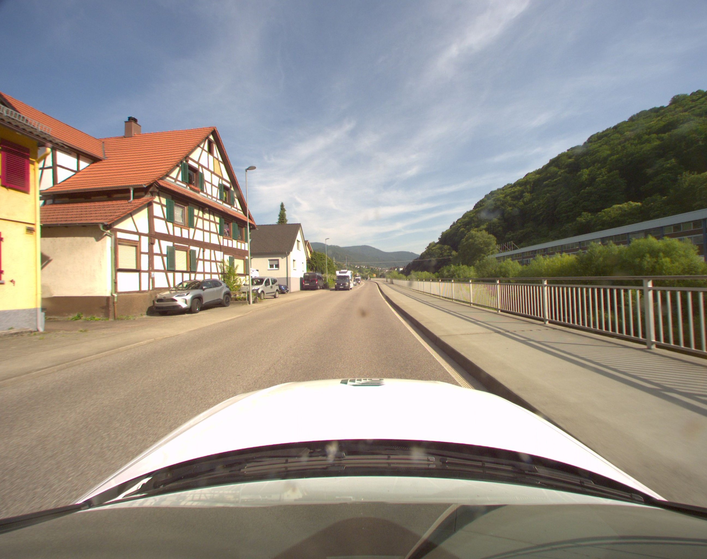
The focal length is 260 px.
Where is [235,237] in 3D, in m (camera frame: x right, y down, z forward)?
(-8.95, -2.88, 19.23)

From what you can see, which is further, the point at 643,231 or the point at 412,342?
the point at 643,231

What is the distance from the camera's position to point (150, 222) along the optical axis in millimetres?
12611

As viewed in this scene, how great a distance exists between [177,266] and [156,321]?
202 inches

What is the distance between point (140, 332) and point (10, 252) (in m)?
3.81

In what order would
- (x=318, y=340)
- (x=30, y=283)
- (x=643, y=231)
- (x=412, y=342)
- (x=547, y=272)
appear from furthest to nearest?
(x=643, y=231), (x=547, y=272), (x=30, y=283), (x=318, y=340), (x=412, y=342)

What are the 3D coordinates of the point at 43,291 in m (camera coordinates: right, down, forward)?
(-9.31, 0.39, 7.81)

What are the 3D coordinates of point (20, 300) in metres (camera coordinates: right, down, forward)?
(-9.44, 0.61, 7.38)

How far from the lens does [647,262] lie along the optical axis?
3077cm

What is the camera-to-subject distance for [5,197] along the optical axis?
23.5ft

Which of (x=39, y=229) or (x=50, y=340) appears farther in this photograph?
(x=39, y=229)

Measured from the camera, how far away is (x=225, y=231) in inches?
721

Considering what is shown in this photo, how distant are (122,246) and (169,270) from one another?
2489 mm

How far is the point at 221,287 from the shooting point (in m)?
14.3

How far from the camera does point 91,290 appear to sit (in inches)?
420

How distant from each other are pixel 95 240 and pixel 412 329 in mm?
12879

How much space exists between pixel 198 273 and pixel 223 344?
11197 mm

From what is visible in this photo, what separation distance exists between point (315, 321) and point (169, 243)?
31.6ft

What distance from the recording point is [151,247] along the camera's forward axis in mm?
12630

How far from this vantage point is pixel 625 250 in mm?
34516

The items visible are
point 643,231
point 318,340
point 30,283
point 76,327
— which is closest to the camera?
point 318,340

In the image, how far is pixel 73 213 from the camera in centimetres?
1158

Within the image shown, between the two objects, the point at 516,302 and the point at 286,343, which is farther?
the point at 516,302
